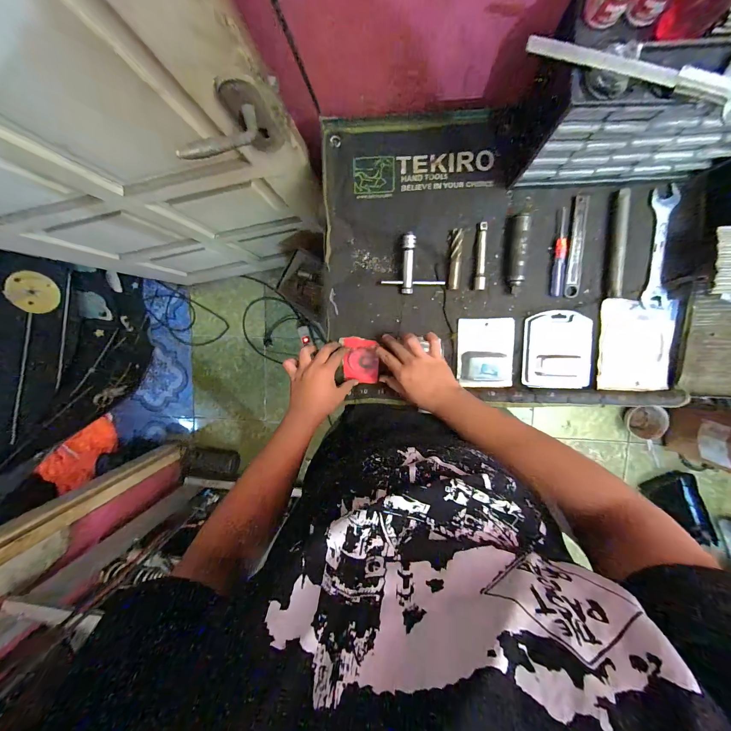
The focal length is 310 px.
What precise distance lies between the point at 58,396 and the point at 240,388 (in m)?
0.612

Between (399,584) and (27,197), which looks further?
(27,197)

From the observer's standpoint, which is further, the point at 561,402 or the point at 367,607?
the point at 561,402

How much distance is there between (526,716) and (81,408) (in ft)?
5.220

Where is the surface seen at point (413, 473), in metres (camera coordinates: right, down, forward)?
(0.049, 0.111, 0.320)

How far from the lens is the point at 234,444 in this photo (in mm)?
1476

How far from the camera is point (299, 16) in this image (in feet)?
1.471

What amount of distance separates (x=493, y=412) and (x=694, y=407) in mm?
1240

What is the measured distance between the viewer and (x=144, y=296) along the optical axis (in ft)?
4.517

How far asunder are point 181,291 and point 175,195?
0.810m

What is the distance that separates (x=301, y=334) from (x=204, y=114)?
92.6 cm

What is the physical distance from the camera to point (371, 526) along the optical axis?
258 mm

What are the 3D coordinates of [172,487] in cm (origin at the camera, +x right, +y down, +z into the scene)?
(-83.0, 52.2, 133.5)

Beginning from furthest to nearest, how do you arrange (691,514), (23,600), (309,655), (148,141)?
(691,514) → (23,600) → (148,141) → (309,655)

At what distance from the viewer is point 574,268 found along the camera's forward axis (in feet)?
1.828

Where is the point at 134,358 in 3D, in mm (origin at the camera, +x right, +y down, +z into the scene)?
(-1069, -31, 1437)

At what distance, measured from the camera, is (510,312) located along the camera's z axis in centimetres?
58.1

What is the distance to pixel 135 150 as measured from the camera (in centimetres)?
52.3

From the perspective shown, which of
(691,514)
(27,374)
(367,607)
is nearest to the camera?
(367,607)

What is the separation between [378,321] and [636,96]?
1.434 ft

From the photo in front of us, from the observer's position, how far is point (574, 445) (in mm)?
1320

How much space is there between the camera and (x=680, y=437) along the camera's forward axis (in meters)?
1.203

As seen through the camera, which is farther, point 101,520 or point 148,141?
point 101,520
